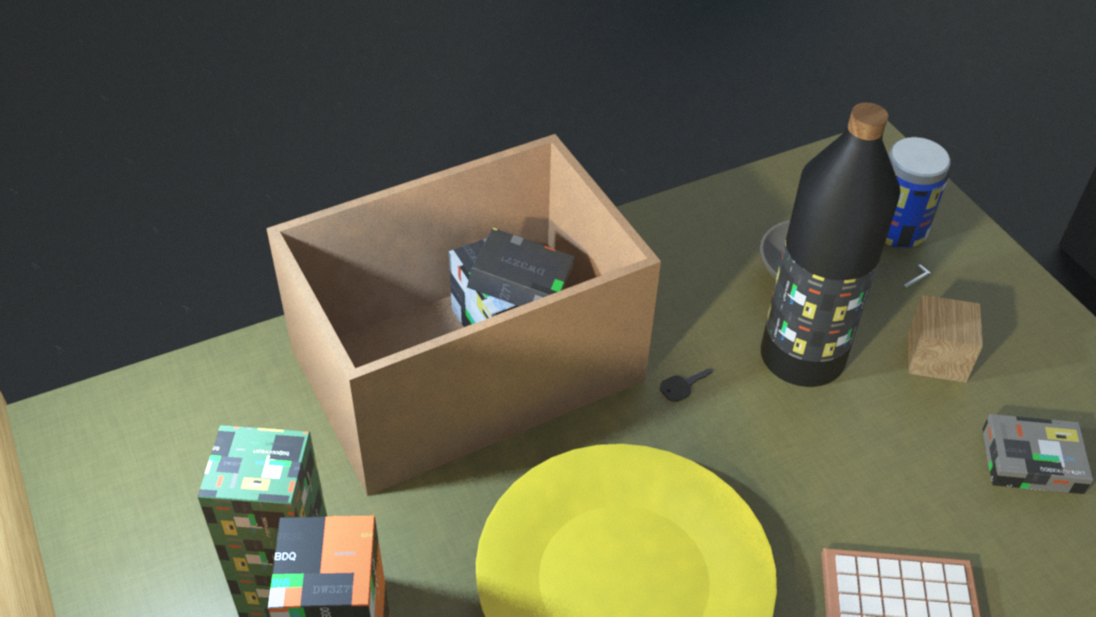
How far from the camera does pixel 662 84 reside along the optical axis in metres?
2.647

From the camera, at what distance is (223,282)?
2.214 meters

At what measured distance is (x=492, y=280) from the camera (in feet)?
3.724

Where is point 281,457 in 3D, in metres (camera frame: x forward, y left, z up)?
(0.890, 0.197, -0.110)

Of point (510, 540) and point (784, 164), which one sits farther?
point (784, 164)

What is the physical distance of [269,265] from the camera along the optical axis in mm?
2246

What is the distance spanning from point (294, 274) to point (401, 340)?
0.197m

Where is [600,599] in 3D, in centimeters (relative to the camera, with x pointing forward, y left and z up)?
(103.8, -4.6, -25.1)

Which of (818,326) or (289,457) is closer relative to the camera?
(289,457)

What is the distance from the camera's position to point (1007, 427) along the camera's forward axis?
1147 mm

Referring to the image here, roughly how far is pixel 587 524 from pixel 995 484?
388 millimetres

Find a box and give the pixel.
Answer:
[518,269]

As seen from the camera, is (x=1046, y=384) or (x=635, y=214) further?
(x=635, y=214)

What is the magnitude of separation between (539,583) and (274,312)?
1.244m

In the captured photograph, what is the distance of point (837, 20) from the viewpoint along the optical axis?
2827 mm

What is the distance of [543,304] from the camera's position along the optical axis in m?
1.044

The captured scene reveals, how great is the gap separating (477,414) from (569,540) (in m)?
0.142

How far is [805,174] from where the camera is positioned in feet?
3.484

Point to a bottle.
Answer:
(831, 253)
